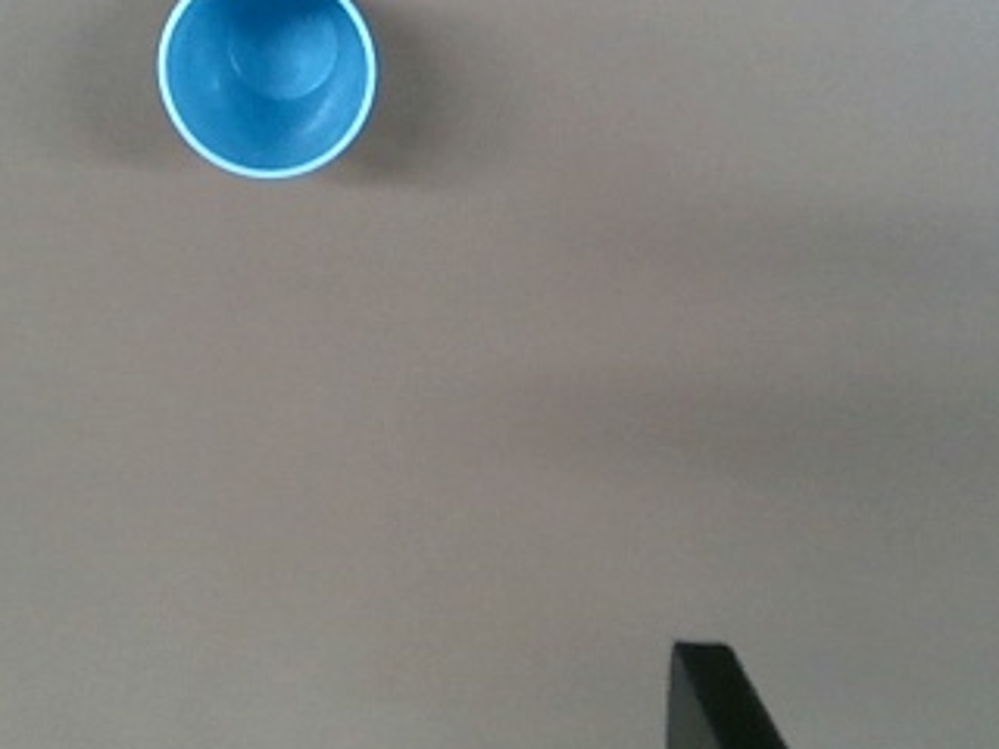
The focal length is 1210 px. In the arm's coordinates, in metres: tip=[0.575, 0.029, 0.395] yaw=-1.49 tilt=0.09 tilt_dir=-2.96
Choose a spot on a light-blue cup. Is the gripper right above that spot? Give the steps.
Light-blue cup: pixel (266, 51)
Going straight down, the gripper lands at: (363, 177)
Error right in the picture: about -0.041 m
Error up in the picture: about 0.058 m
Picture right, in the arm's axes = (cos(yaw), sin(yaw)) = (cos(-1.49), sin(-1.49)) = (0.081, -0.997)
Picture up, in the arm's axes = (-sin(yaw), cos(yaw)) = (0.997, 0.081)
Move = error right * picture right + error up * picture up = -0.041 * (0.081, -0.997) + 0.058 * (0.997, 0.081) = (0.055, 0.046) m
Target = tip + move = (0.575, 0.029) + (0.055, 0.046) = (0.630, 0.075) m
Distance to move = sqrt(0.055^2 + 0.046^2) = 0.072 m
Lined up (within 0.02 m)? 0.072 >= 0.02, so no
